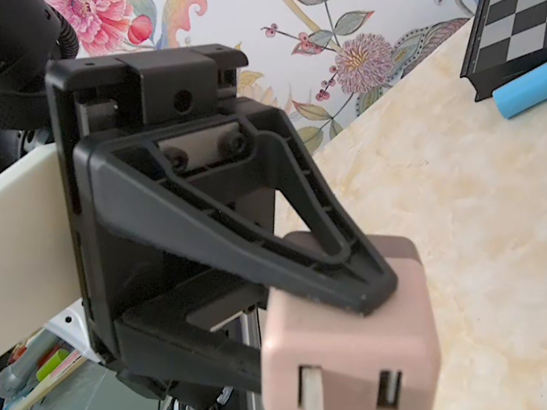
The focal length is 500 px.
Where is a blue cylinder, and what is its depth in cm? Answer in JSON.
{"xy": [535, 86], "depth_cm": 47.0}
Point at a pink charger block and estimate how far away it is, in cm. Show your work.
Location: (377, 354)
Opposite edges: (264, 333), (436, 333)
Size in pixels = 436 - 264 = 172 px
Actual size ~ 3.7 cm
Depth = focal length * actual size / size in pixels = 500 * 3.7 / 172 = 10.8 cm
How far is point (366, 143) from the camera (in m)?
0.65
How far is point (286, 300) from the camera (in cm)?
11.5
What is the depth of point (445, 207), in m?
0.49
